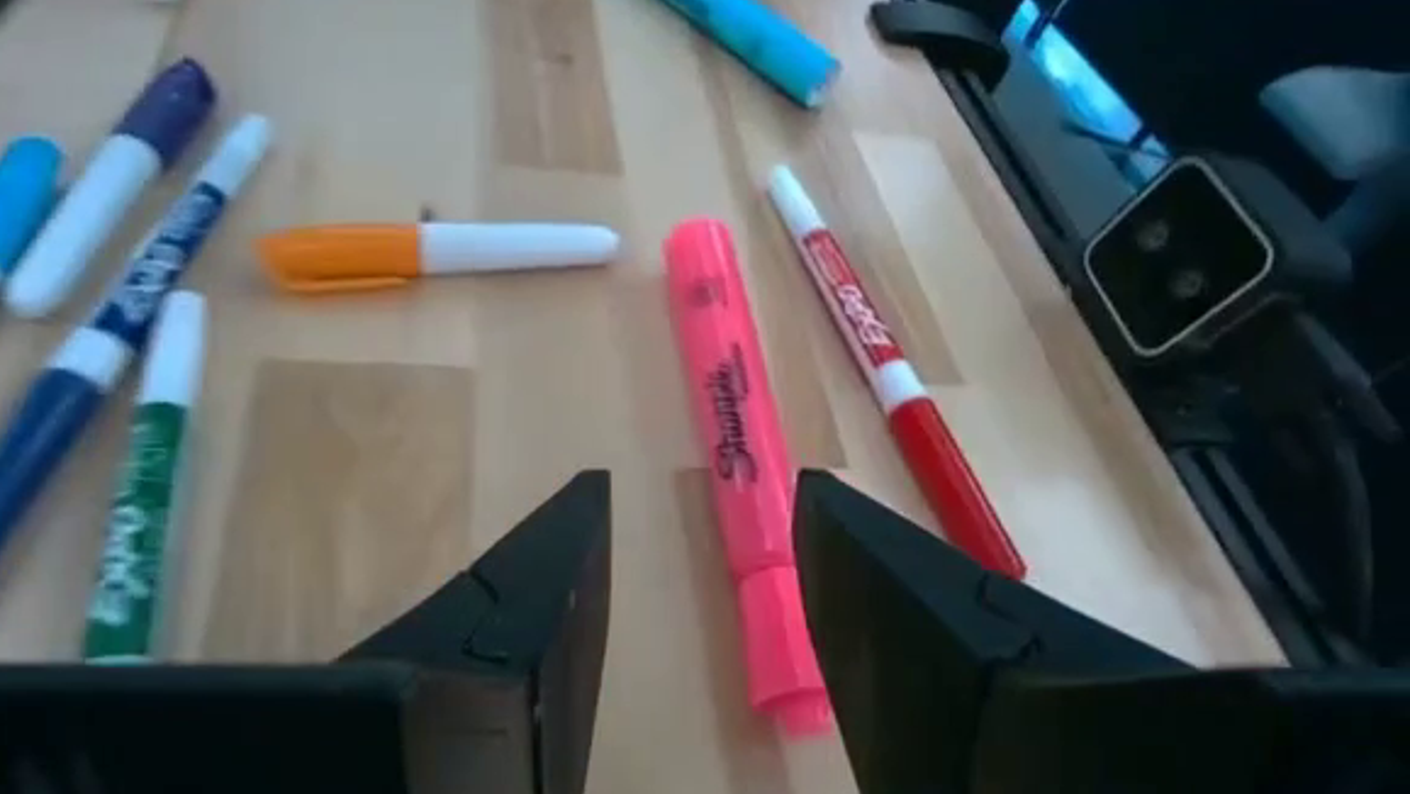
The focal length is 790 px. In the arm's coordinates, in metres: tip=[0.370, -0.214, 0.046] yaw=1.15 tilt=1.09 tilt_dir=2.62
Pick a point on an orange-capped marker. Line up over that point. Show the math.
Orange-capped marker: pixel (437, 249)
Going straight down, the gripper lands at: (639, 662)
Error right in the picture ≈ -0.052 m
Error up in the picture ≈ 0.091 m
Picture right, in the arm's axes = (cos(yaw), sin(yaw)) = (cos(1.15), sin(1.15)) = (0.408, 0.913)
Picture up, in the arm's axes = (-sin(yaw), cos(yaw)) = (-0.913, 0.408)
Move = error right × picture right + error up × picture up = -0.052 × (0.408, 0.913) + 0.091 × (-0.913, 0.408) = (-0.104, -0.010) m
Target = tip + move = (0.370, -0.214) + (-0.104, -0.010) = (0.266, -0.224) m
Length of the move = √((-0.104)² + (-0.010)²) = 0.104 m
Already lined up (within 0.02 m)? 0.104 ≥ 0.02, so no
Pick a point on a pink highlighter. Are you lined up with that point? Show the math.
Pink highlighter: pixel (734, 454)
Going straight down, the gripper lands at: (639, 662)
Error right in the picture ≈ 0.018 m
Error up in the picture ≈ 0.040 m
Picture right, in the arm's axes = (cos(yaw), sin(yaw)) = (cos(1.15), sin(1.15)) = (0.408, 0.913)
Picture up, in the arm's axes = (-sin(yaw), cos(yaw)) = (-0.913, 0.408)
Move = error right × picture right + error up × picture up = 0.018 × (0.408, 0.913) + 0.040 × (-0.913, 0.408) = (-0.029, 0.033) m
Target = tip + move = (0.370, -0.214) + (-0.029, 0.033) = (0.341, -0.181) m
Length of the move = √((-0.029)² + 0.033²) = 0.044 m
Lined up (within 0.02 m)? 0.044 ≥ 0.02, so no
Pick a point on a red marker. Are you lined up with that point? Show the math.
Red marker: pixel (887, 390)
Going straight down, the gripper lands at: (639, 662)
Error right in the picture ≈ 0.062 m
Error up in the picture ≈ 0.068 m
Picture right, in the arm's axes = (cos(yaw), sin(yaw)) = (cos(1.15), sin(1.15)) = (0.408, 0.913)
Picture up, in the arm's axes = (-sin(yaw), cos(yaw)) = (-0.913, 0.408)
Move = error right × picture right + error up × picture up = 0.062 × (0.408, 0.913) + 0.068 × (-0.913, 0.408) = (-0.037, 0.084) m
Target = tip + move = (0.370, -0.214) + (-0.037, 0.084) = (0.333, -0.130) m
Length of the move = √((-0.037)² + 0.084²) = 0.092 m
Lined up (within 0.02 m)? 0.092 ≥ 0.02, so no
